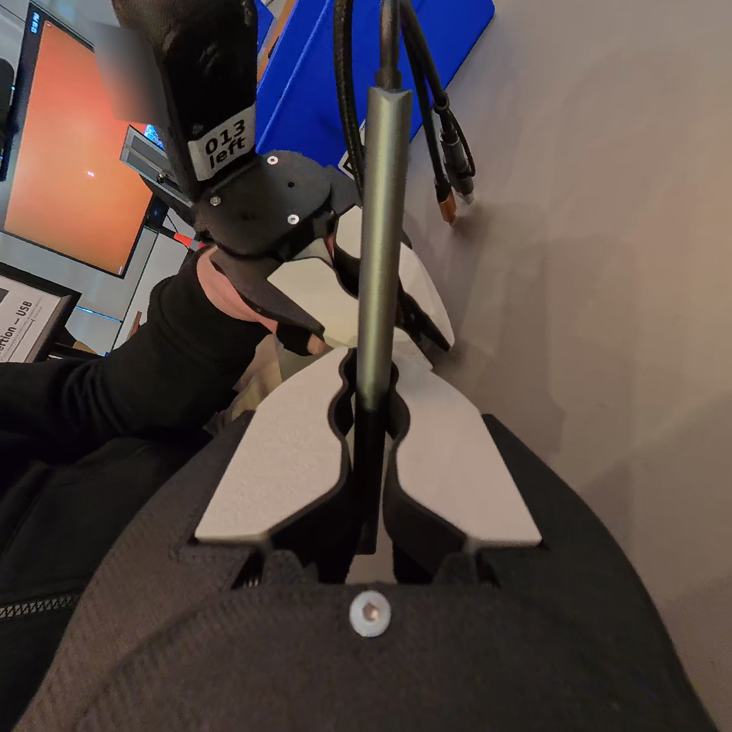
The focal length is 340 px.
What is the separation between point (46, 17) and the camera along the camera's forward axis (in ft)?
7.90

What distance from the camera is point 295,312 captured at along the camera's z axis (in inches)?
6.59

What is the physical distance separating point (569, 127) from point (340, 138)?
0.17 m

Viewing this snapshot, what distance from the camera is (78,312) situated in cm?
474.0

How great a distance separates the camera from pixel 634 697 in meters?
0.04

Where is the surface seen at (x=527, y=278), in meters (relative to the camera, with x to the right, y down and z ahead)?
(0.079, -0.042, 0.167)

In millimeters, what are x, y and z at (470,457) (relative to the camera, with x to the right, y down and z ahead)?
(25, 22, 79)

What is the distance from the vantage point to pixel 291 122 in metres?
0.27

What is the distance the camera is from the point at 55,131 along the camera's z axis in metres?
2.77

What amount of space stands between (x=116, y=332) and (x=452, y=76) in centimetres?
591.0

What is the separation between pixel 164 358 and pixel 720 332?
37.4cm

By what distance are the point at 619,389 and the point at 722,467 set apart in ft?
0.12

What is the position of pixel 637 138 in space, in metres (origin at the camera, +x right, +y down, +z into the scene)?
(0.116, -0.097, 0.149)

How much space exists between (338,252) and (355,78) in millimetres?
169

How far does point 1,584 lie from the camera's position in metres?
0.21

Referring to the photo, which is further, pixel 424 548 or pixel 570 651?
pixel 424 548

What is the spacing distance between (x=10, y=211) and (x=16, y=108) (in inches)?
31.81

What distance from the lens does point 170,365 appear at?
330 millimetres

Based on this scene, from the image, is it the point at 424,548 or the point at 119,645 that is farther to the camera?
the point at 424,548

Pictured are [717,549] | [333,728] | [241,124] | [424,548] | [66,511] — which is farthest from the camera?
[66,511]

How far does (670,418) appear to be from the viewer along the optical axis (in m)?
0.11

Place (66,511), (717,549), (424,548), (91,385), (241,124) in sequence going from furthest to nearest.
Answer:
(91,385) > (66,511) > (241,124) > (717,549) > (424,548)
